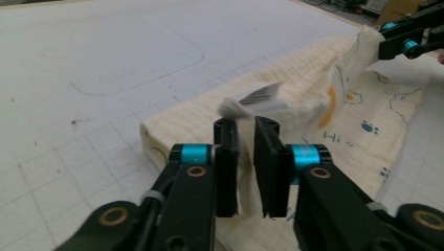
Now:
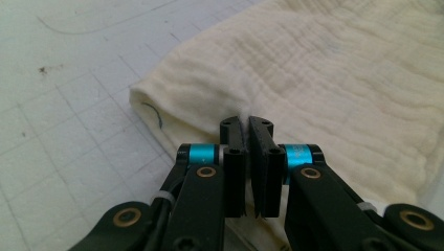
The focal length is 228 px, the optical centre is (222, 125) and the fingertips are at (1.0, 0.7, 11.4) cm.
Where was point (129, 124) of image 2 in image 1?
[141, 165]
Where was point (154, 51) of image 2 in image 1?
[160, 109]
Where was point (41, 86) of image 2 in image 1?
[72, 134]
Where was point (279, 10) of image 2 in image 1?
[255, 82]
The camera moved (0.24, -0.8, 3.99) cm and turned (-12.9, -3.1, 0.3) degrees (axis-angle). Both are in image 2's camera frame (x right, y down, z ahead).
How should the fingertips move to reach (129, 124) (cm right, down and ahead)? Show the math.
Match in image 1: (141, 165)
Lens distortion: small
Without the rotation = (141, 165) rotated by (12.9, 3.1, -0.3) degrees = (156, 113)
Disparity in x = 156 − 129 = 27 px
Pixels from centre = 156 − 222 = -66 px
Depth = (focal length × move right − pixels from centre × move ahead) ÷ disparity = (228 × 0.24 − (-66) × 3.99) ÷ 27 = (54.72 − (-263.34)) ÷ 27 = 318.06 ÷ 27 = 11.8 cm
Right of the camera = (x − centre x) × depth ÷ focal length = (129 − 222) × 11.8 ÷ 228 = -4.8 cm
Down from the camera = (y − centre y) × depth ÷ focal length = (124 − 125) × 11.8 ÷ 228 = -0.1 cm
Offset = (right, down, depth) − fingertips = (-4.8, -0.1, 11.8) − (1.0, 0.7, 11.4) = (-5.8, -0.8, 0.4) cm
Between the fingers? no
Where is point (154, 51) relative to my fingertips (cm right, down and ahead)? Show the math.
Match in image 1: (160, 109)
Lens distortion: small
Without the rotation = (160, 109) rotated by (12.9, 3.1, -0.3) degrees = (171, 57)
Disparity in x = 171 − 154 = 17 px
Pixels from centre = 171 − 222 = -51 px
Depth = (focal length × move right − pixels from centre × move ahead) ÷ disparity = (228 × 0.24 − (-51) × 3.99) ÷ 17 = (54.72 − (-203.49)) ÷ 17 = 258.21 ÷ 17 = 15.2 cm
Right of the camera = (x − centre x) × depth ÷ focal length = (154 − 222) × 15.2 ÷ 228 = -4.5 cm
Down from the camera = (y − centre y) × depth ÷ focal length = (51 − 125) × 15.2 ÷ 228 = -4.9 cm
Offset = (right, down, depth) − fingertips = (-4.5, -4.9, 15.2) − (1.0, 0.7, 11.4) = (-5.5, -5.6, 3.8) cm
Between the fingers? no
